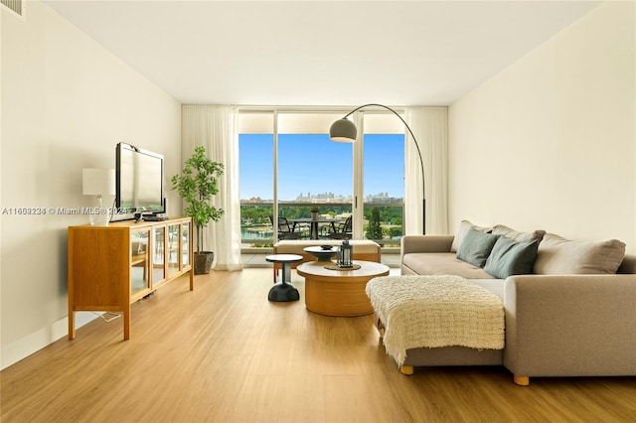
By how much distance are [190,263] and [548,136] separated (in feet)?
13.3

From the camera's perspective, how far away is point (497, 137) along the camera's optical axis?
4.74m

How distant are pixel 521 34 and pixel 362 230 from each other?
3616mm

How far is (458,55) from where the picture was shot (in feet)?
13.5

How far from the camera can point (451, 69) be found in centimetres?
454

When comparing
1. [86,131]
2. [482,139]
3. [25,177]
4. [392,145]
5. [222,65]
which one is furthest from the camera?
[392,145]

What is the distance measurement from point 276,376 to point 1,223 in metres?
2.05

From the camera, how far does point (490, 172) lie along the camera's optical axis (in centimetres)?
494

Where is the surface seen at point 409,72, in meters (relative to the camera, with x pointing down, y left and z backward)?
(-1.62, -1.08, -4.66)

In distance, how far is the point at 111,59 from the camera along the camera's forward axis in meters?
4.03

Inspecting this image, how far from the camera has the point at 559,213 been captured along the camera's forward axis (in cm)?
355

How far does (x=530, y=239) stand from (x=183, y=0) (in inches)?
135

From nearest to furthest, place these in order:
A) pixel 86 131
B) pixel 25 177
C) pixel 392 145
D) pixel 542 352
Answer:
pixel 542 352
pixel 25 177
pixel 86 131
pixel 392 145

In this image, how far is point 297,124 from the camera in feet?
23.7

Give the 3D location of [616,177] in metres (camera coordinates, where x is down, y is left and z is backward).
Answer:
(-0.25, -2.18, -2.91)

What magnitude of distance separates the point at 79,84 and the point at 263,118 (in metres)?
3.38

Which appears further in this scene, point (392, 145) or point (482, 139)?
point (392, 145)

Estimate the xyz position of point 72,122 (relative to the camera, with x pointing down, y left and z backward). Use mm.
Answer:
(-745, 2060, -3336)

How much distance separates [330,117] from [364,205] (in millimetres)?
1641

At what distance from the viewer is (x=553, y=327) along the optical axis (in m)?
2.25

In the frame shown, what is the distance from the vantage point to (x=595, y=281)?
2.27 metres

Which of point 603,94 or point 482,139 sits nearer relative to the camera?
point 603,94

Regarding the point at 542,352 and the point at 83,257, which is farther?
the point at 83,257
